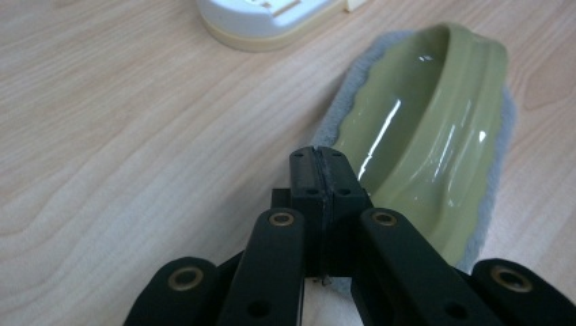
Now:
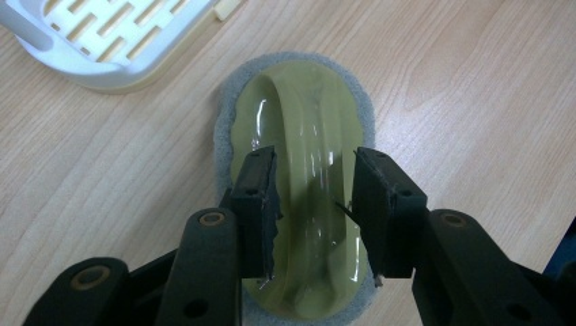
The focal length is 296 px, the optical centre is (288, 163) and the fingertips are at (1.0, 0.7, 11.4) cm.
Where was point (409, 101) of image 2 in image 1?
[529, 102]
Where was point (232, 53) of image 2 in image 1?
[356, 37]
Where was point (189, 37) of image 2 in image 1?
[322, 15]
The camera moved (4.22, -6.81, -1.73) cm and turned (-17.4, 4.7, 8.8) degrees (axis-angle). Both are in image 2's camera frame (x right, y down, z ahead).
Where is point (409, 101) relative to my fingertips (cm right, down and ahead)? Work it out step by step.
Same point in image 1: (529, 102)
Lens distortion: small
With the camera's turn undone = (529, 102) rotated by (17.4, -4.7, -8.8) degrees = (500, -33)
Shift in y = -33 - 101 = -134 px
Pixels from centre = -33 - 163 = -196 px
Depth = (focal length · move down - pixels from centre · move ahead) / shift = (296 · (-6.81) - (-196) · (-1.73)) / (-134) = (-2015.76 - 339.08) / (-134) = -2354.84 / (-134) = 17.6 cm
Right of the camera = (x - centre x) · depth / focal length = (409 - 288) · 17.6 / 296 = 7.2 cm
Down from the camera = (y - centre y) · depth / focal length = (101 - 163) · 17.6 / 296 = -3.7 cm
From the fingertips = (right, down, depth) - fingertips = (7.2, -3.7, 17.6) - (1.0, 0.7, 11.4) = (6.2, -4.4, 6.2) cm
If I closed now, would that point be between the fingertips? no
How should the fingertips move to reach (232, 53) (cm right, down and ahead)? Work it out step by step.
Same point in image 1: (356, 37)
Lens distortion: small
With the camera's turn undone = (356, 37) rotated by (17.4, -4.7, -8.8) degrees = (311, -96)
Shift in y = -96 - 53 = -149 px
Pixels from centre = -96 - 163 = -259 px
Depth = (focal length · move down - pixels from centre · move ahead) / shift = (296 · (-6.81) - (-259) · (-1.73)) / (-149) = (-2015.76 - 448.07) / (-149) = -2463.83 / (-149) = 16.5 cm
Right of the camera = (x - centre x) · depth / focal length = (232 - 288) · 16.5 / 296 = -3.1 cm
Down from the camera = (y - centre y) · depth / focal length = (53 - 163) · 16.5 / 296 = -6.1 cm
From the fingertips = (right, down, depth) - fingertips = (-3.1, -6.1, 16.5) - (1.0, 0.7, 11.4) = (-4.1, -6.8, 5.1) cm
If I closed now, would that point be between the fingertips? no
